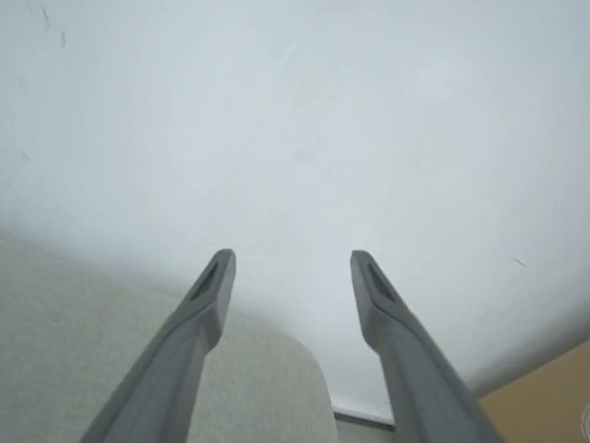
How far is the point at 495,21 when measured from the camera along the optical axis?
1.113ft

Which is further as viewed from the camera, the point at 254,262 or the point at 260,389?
the point at 254,262

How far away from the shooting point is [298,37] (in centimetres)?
32.5

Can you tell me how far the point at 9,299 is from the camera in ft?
0.90

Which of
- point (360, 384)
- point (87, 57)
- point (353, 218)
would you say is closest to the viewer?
point (87, 57)

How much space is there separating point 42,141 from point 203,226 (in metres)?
0.21

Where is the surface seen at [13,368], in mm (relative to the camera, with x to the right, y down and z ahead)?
(-228, 119, 234)

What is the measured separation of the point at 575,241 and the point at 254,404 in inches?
22.40

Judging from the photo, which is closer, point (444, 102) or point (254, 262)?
point (444, 102)

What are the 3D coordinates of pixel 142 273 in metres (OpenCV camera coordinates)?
(-0.238, 0.081, 0.472)

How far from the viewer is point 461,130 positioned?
404 mm

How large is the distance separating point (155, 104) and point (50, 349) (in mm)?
266

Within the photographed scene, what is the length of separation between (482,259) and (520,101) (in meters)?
0.27

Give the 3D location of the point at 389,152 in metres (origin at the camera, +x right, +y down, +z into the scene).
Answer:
(0.127, -0.093, 0.409)

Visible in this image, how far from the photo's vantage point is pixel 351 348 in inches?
25.38

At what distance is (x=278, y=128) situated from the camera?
374mm

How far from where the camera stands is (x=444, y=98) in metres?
0.38

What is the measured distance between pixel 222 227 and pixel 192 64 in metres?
0.21

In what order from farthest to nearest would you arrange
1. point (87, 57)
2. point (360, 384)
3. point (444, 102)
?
point (360, 384) > point (444, 102) > point (87, 57)

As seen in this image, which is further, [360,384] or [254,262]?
[360,384]

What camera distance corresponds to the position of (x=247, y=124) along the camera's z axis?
0.37m

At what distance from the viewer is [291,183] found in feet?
1.36

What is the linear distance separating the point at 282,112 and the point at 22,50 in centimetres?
28.0
